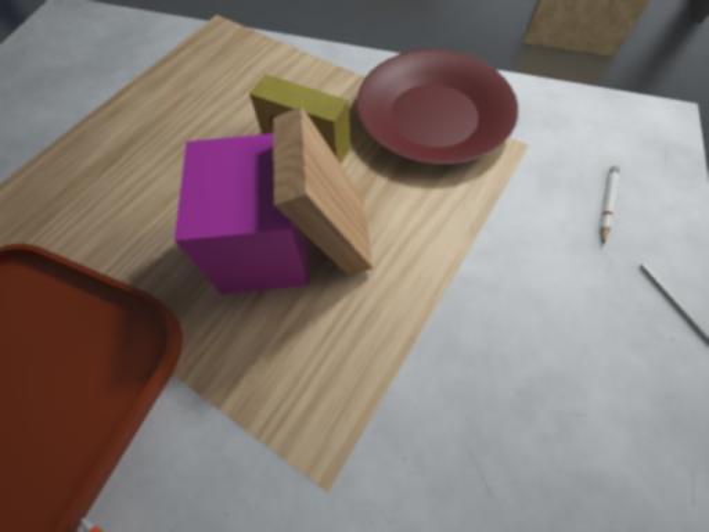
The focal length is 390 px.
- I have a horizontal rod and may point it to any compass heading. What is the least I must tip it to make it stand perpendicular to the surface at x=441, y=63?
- Approximately 63°.
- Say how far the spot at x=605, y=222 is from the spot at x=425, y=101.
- Approximately 8 inches.
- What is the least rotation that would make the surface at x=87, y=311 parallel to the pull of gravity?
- Approximately 90°.
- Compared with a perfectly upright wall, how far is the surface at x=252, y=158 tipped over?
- Approximately 90°.
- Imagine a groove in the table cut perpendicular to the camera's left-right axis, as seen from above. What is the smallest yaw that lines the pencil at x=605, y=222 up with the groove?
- Approximately 24°.
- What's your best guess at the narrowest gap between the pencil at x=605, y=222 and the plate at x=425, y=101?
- Approximately 4 inches.
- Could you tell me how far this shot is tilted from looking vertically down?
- Approximately 26°.
